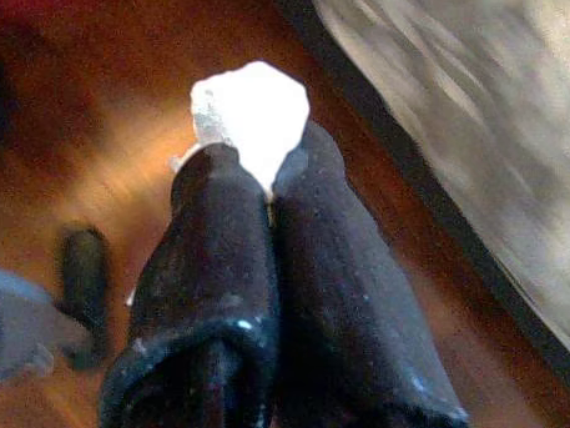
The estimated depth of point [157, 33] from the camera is 63.0cm.
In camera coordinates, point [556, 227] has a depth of 36.5cm.
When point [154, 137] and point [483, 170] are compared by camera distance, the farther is point [154, 137].
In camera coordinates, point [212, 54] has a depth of 63.4cm.
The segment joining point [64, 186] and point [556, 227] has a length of 55.9cm.
